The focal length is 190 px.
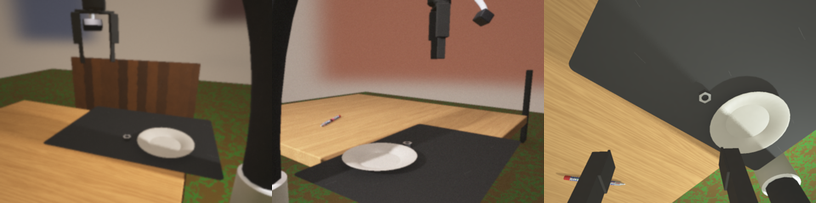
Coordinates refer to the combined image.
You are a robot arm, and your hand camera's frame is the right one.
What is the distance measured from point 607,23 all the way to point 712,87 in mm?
186

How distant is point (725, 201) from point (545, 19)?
1.923 metres

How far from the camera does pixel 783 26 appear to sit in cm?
27.9

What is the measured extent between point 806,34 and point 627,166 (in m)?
0.414

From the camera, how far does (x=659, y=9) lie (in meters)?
0.262

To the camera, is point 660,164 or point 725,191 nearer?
point 660,164

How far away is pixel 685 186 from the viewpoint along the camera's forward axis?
1.562 feet

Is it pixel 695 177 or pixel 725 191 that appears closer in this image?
pixel 695 177

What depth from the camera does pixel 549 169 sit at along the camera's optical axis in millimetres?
428

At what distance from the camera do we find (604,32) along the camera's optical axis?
0.275m

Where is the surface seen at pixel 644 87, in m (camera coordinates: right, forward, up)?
(-0.058, 0.325, 0.024)

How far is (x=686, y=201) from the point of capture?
1.758 meters

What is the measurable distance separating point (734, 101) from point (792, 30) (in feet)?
0.438

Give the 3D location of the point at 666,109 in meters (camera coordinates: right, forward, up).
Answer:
(-0.025, 0.351, -0.015)

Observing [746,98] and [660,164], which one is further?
[660,164]

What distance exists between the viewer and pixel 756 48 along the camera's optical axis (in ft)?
0.970

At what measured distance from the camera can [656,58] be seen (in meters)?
0.299
